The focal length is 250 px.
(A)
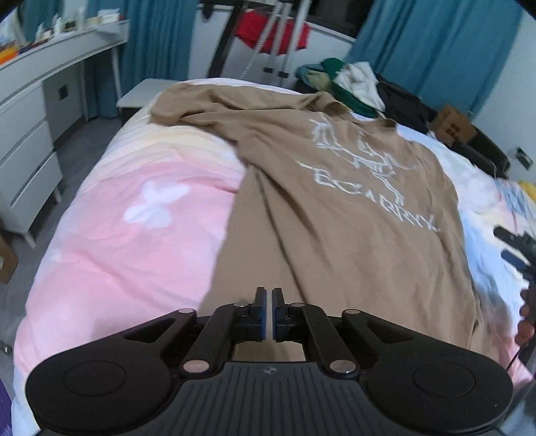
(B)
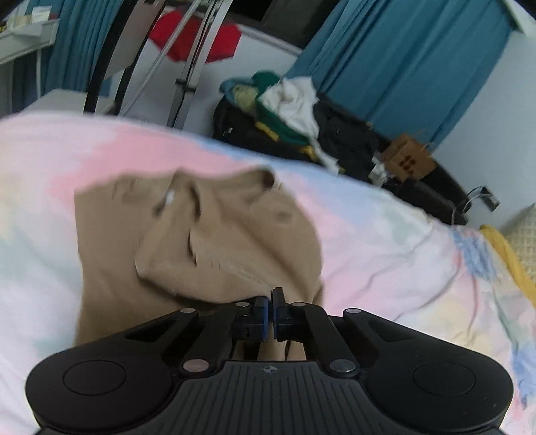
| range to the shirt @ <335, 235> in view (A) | 28.5cm. |
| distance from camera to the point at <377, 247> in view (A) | 29.5cm. |
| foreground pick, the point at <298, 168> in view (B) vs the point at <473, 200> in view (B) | The point at <298, 168> in view (B). |
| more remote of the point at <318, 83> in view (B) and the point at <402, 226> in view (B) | The point at <318, 83> in view (B). |
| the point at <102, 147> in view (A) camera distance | 133.8cm. |
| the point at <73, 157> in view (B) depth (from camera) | 22.6cm. |
